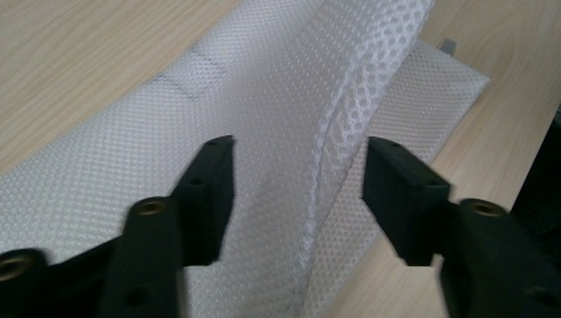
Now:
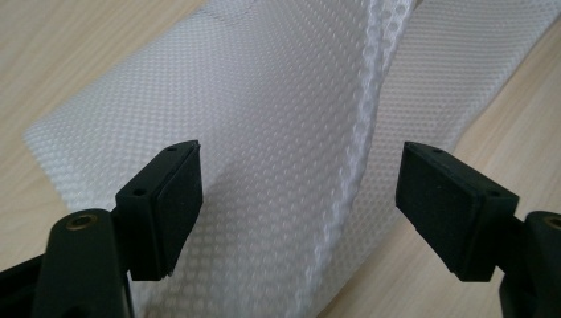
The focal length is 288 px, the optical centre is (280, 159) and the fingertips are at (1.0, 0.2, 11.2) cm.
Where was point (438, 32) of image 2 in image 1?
[378, 111]
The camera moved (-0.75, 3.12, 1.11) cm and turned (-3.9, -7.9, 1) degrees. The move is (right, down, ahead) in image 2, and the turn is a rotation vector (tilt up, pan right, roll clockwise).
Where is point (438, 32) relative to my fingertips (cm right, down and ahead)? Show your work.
Same point in image 1: (378, 111)
Lens distortion: small
Without the rotation = (378, 111) rotated by (3.9, 7.9, -1) degrees = (426, 85)
Disparity in y = 85 - 32 = 53 px
Pixels from centre = 85 - 159 = -74 px
Depth = (focal length * move down - pixels from centre * move ahead) / disparity = (288 * 3.12 - (-74) * 1.11) / 53 = (898.56 - (-82.14)) / 53 = 980.7 / 53 = 18.5 cm
Right of the camera = (x - centre x) * depth / focal length = (438 - 280) * 18.5 / 288 = 10.1 cm
Down from the camera = (y - centre y) * depth / focal length = (32 - 159) * 18.5 / 288 = -8.2 cm
From the fingertips = (right, down, depth) - fingertips = (10.1, -8.2, 18.5) - (1.0, 0.2, 11.2) = (9.1, -8.4, 7.3) cm
Between the fingers? no
